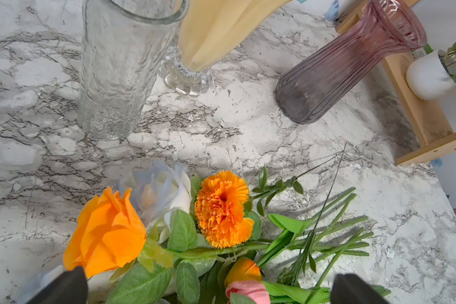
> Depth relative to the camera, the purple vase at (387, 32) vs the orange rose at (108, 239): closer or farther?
farther
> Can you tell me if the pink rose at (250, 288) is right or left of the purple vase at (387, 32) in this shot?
left
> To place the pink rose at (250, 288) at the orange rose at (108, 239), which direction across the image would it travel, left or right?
left
